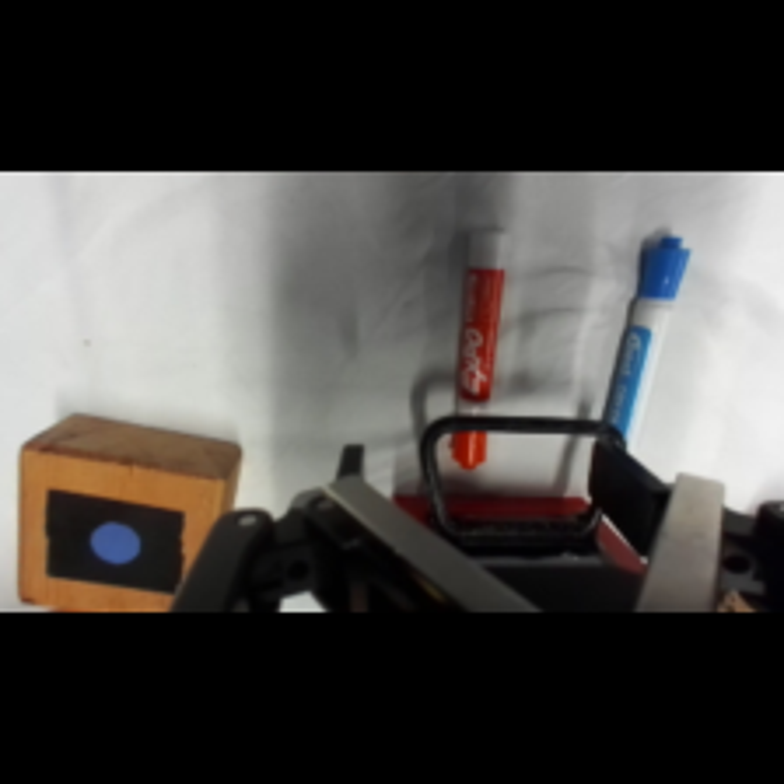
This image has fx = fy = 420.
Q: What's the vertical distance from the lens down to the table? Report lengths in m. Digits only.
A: 0.222
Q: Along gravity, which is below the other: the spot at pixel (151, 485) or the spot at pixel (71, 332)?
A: spot at pixel (71, 332)
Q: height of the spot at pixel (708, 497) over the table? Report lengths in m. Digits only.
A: 0.138
